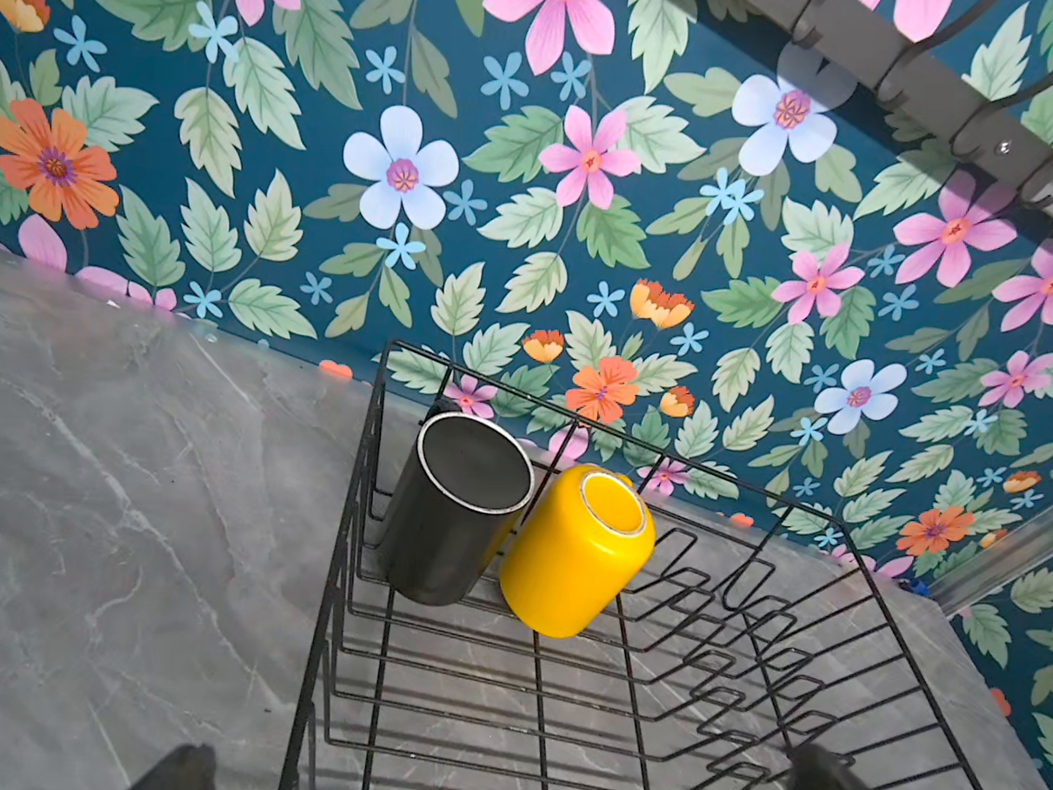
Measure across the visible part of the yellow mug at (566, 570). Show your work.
Physical size ≈ 11.8 cm
Edge pixels: (530, 626), (626, 479)
Size in the image = √((626 - 530)² + (626 - 479)²) = 176 px
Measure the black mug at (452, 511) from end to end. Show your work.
Physical size ≈ 12.3 cm
Edge pixels: (414, 599), (493, 421)
Size in the image = √((493 - 414)² + (599 - 421)²) = 195 px
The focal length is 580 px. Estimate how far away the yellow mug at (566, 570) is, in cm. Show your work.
Depth = focal length · physical size / size in the image = 580 · 11.8 / 176 = 38.9 cm
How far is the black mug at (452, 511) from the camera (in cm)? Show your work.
Depth = focal length · physical size / size in the image = 580 · 12.3 / 195 = 36.6 cm
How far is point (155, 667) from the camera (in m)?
0.33
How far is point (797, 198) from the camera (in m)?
0.48
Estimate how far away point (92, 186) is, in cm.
46.4
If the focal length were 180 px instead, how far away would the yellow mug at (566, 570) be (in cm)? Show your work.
Depth = focal length · physical size / size in the image = 180 · 11.8 / 176 = 12.1 cm
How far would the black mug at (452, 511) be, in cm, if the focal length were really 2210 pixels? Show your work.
Depth = focal length · physical size / size in the image = 2210 · 12.3 / 195 = 139.4 cm
